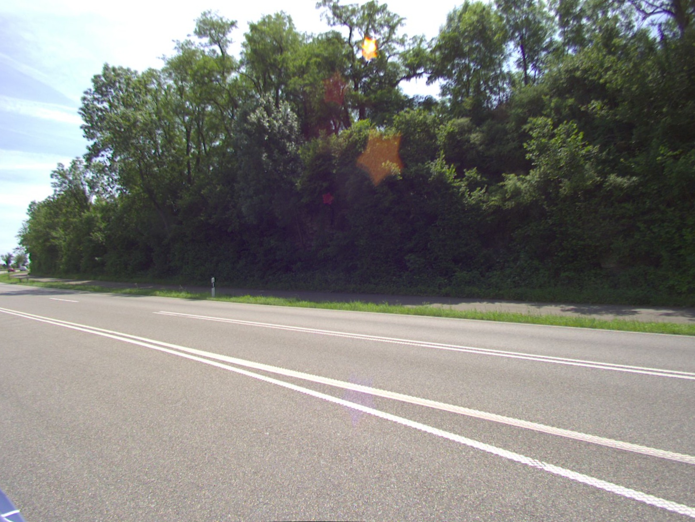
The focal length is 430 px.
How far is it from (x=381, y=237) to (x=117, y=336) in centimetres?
1580

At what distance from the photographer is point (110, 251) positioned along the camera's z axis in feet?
158

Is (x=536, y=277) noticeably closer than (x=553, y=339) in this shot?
No

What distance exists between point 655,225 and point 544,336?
12.1m

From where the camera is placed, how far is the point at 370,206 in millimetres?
22754

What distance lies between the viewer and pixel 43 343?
8.56 m

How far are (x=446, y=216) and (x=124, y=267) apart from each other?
3568 cm

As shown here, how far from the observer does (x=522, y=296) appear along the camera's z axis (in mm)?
17944

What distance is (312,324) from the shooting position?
11283mm

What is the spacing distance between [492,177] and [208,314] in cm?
1653

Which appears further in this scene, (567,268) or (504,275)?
(504,275)

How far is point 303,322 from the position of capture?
1160cm

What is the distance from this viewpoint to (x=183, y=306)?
1718 cm

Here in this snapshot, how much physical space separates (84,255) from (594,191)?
202ft

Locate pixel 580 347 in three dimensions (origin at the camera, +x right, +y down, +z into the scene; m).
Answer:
(4.04, 1.46, 7.84)

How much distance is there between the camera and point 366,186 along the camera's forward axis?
2188cm

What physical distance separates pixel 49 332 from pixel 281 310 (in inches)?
282

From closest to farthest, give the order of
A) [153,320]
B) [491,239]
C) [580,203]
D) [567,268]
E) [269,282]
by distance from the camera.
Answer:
1. [153,320]
2. [567,268]
3. [580,203]
4. [491,239]
5. [269,282]

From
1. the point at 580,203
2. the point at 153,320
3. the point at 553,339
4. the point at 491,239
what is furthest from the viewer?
the point at 491,239

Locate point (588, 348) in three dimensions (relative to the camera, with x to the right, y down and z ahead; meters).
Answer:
(4.13, 1.46, 7.78)

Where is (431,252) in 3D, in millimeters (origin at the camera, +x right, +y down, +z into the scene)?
(4508, -477, 23907)

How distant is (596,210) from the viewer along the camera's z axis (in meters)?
17.7
